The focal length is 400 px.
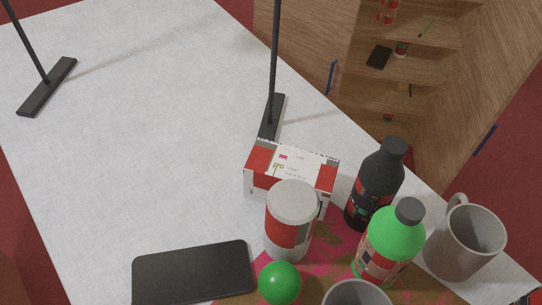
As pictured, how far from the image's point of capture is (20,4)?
235.6 cm

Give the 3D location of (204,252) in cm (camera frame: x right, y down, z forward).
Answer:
(-9.3, 14.0, 55.2)

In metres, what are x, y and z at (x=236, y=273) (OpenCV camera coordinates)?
(-0.047, 0.164, 0.536)

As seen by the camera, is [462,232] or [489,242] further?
[462,232]

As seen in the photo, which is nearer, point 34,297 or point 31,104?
point 31,104

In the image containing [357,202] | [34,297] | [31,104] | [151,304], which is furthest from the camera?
[34,297]

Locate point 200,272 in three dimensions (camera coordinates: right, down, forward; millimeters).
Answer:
(-95, 162, 535)

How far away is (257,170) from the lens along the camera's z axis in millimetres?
559

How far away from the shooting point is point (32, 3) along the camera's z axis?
2.370 metres

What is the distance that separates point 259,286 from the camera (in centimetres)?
49.8

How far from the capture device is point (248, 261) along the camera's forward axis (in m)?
0.548

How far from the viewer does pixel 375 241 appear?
1.515 ft

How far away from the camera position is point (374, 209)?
0.537 metres

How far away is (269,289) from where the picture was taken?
0.485 m

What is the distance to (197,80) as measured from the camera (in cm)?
78.2

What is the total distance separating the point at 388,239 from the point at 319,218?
0.160 metres

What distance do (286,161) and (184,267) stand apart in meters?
0.203

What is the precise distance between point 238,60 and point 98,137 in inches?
12.46

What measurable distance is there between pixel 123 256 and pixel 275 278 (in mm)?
222

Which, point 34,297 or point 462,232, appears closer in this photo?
point 462,232

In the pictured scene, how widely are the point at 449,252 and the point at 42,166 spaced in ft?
2.041

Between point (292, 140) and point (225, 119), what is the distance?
0.129m

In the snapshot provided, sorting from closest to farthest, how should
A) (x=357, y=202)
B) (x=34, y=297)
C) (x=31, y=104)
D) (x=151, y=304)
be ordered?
(x=151, y=304) < (x=357, y=202) < (x=31, y=104) < (x=34, y=297)
